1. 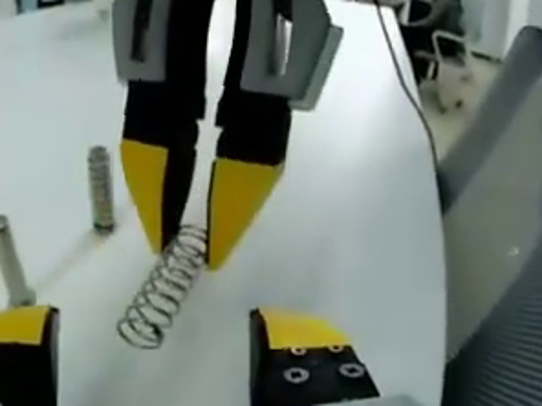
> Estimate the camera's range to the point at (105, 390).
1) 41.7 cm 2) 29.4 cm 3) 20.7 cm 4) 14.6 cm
4
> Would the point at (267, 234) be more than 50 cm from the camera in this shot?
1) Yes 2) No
2
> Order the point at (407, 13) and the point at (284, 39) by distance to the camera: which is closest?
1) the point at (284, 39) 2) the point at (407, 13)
1
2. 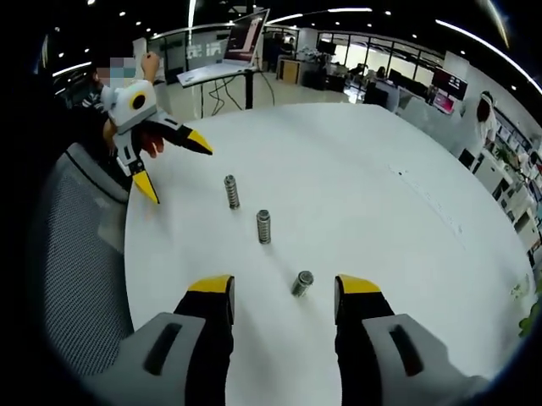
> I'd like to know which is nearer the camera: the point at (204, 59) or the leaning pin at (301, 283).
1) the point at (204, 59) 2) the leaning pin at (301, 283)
2
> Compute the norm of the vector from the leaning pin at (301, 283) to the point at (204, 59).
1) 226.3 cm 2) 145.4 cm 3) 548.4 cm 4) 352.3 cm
3
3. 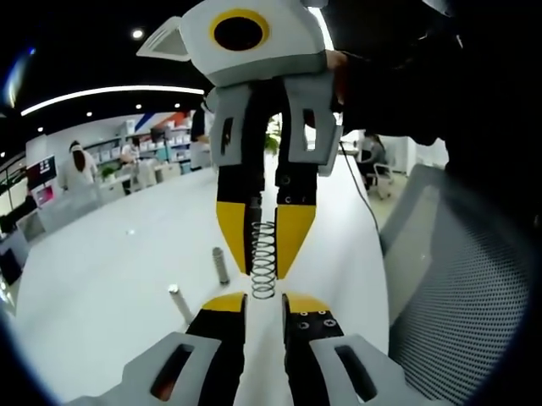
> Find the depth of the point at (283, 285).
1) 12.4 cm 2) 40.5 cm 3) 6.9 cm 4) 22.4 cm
4
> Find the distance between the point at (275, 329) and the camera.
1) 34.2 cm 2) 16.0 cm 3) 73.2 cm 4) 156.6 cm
2
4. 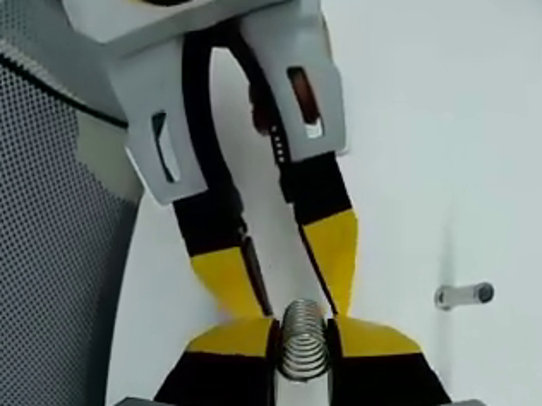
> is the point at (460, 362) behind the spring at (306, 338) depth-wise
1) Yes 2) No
1
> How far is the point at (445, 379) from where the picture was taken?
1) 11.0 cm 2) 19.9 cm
2
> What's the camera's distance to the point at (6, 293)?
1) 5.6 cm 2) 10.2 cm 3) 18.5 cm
3
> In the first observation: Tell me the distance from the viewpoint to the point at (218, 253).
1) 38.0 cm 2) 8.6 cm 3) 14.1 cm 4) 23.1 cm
3
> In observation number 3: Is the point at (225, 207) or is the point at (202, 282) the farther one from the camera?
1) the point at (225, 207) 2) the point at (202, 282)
2
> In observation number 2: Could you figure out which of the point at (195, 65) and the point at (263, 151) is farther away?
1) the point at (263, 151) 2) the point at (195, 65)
2
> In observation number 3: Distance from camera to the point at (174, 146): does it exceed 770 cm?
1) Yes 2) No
2
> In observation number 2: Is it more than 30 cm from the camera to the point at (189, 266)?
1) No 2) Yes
1
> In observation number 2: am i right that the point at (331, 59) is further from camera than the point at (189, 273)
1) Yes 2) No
1
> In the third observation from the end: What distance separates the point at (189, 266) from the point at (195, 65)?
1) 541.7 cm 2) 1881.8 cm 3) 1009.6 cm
1
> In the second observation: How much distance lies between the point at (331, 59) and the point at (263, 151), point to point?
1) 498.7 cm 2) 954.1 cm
1
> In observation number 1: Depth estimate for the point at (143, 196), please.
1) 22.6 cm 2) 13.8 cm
2
